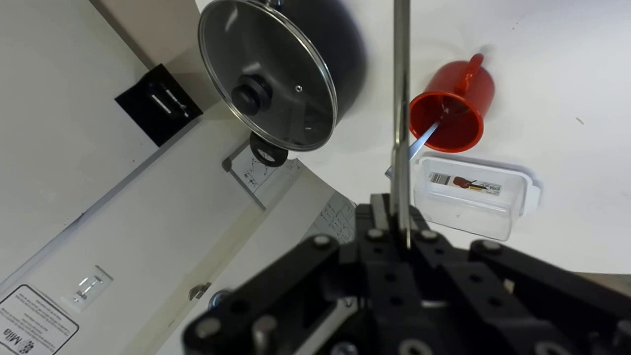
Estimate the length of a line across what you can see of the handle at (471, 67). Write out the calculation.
Actual span ≈ 5.2 cm
Opposite edges: (457, 94), (480, 53)
Apparent span = √((480 − 457)² + (94 − 53)²) = 47 px
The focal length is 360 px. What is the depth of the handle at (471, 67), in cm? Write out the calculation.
Distance = focal length × actual span ÷ apparent span = 360 × 5.2 ÷ 47 = 39.8 cm
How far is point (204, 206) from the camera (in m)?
1.329
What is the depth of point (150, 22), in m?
1.268
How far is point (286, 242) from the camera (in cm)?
136.6
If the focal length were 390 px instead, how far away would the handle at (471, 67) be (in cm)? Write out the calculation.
Distance = focal length × actual span ÷ apparent span = 390 × 5.2 ÷ 47 = 43.1 cm
